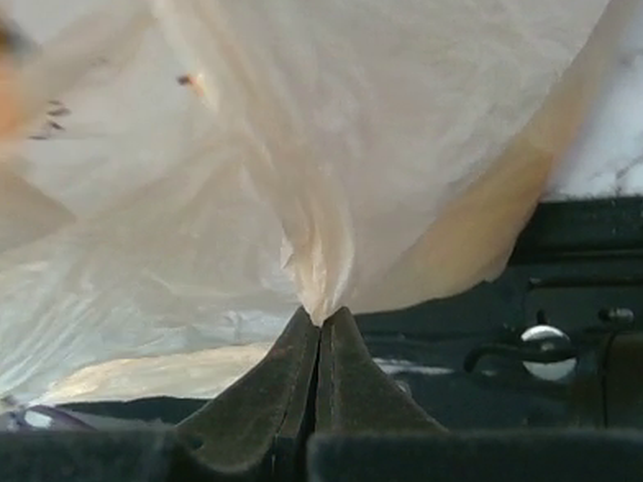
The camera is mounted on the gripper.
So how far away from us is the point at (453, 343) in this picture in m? 0.360
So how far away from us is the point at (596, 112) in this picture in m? 0.291
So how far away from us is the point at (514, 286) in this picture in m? 0.335
